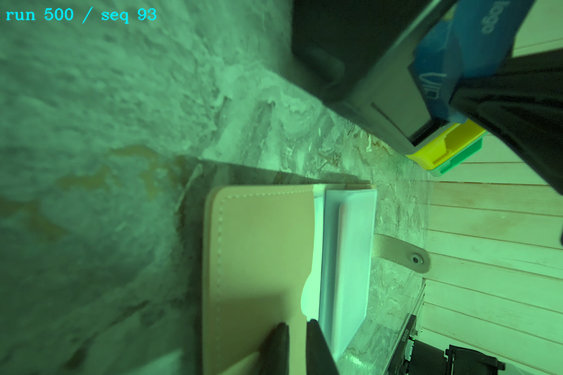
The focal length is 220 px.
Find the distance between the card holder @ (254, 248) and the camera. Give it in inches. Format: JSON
{"result_in": 3.0}
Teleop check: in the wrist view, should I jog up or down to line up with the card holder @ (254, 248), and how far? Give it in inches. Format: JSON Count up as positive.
{"up_in": 1.6}
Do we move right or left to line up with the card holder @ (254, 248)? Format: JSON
{"result": "left"}
